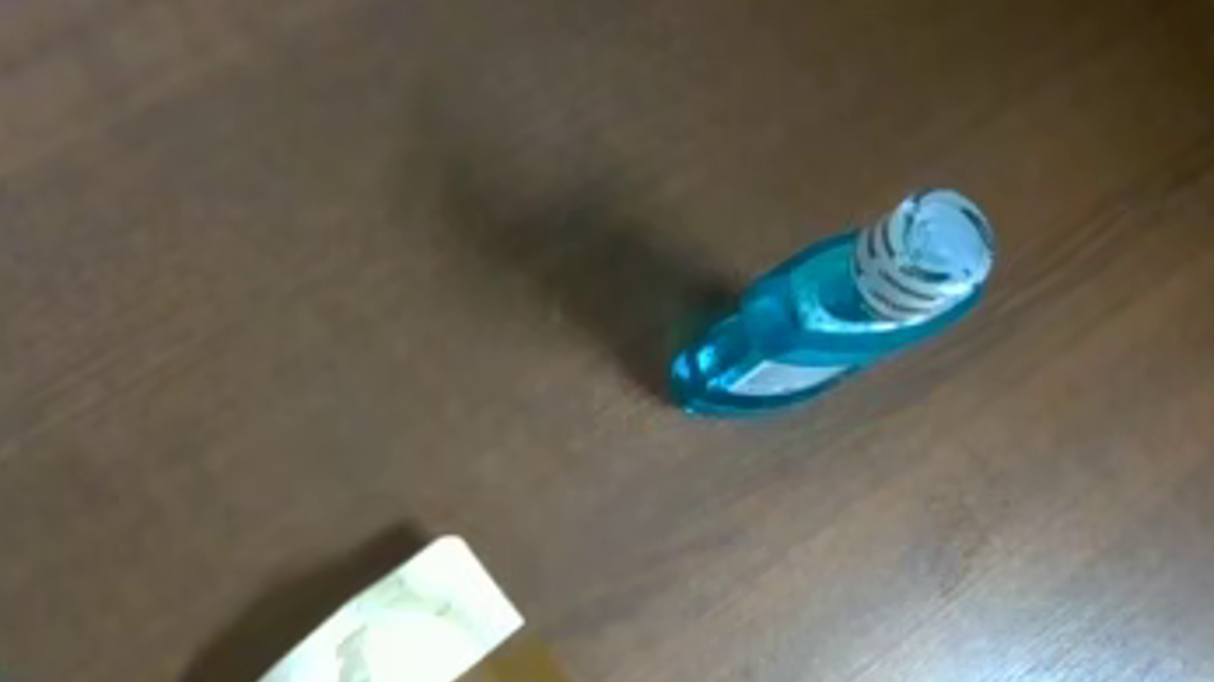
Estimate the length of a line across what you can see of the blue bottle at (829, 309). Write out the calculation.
Actual span ~ 4.3 cm
Opposite edges: (800, 252), (860, 367)
Apparent span = sqrt((860 - 800)**2 + (367 - 252)**2) = 130 px
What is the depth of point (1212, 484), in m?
0.52
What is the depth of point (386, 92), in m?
0.47
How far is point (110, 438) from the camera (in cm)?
41.9
